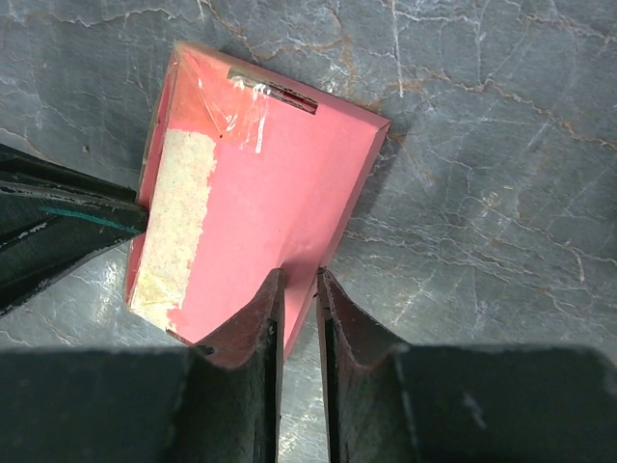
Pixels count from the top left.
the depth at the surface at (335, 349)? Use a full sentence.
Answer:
In this image, the depth of the surface at (335, 349) is roughly 8.3 cm.
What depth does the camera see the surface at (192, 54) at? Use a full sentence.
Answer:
The depth at the surface at (192, 54) is 13.5 cm.
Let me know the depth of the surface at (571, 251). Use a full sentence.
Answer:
The distance from the camera to the surface at (571, 251) is 13.8 cm.
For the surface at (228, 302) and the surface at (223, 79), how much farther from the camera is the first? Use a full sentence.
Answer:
The depth gap between the surface at (223, 79) and the farther surface at (228, 302) is 3.1 cm.
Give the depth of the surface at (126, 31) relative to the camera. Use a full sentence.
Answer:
The distance from the camera to the surface at (126, 31) is 16.9 cm.
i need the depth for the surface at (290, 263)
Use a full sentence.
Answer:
The distance from the camera to the surface at (290, 263) comes out to 14.9 cm.
